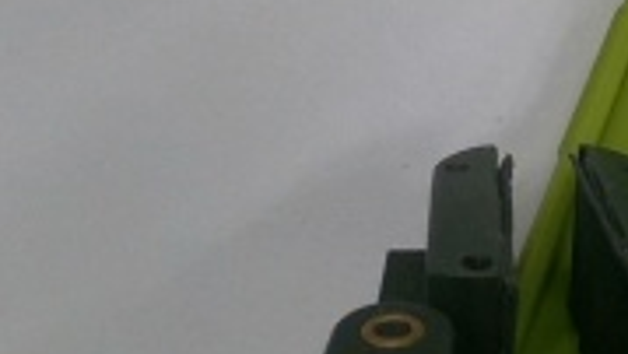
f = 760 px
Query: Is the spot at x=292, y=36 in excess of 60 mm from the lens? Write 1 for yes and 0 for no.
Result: 1
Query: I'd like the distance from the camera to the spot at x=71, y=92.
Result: 136 mm.
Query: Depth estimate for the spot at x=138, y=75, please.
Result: 135 mm.
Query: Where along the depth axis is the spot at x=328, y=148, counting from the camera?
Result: 125 mm.
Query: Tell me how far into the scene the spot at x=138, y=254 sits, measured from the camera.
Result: 124 mm.
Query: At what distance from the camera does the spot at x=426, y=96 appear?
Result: 126 mm.
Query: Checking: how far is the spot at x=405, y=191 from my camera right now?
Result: 121 mm.
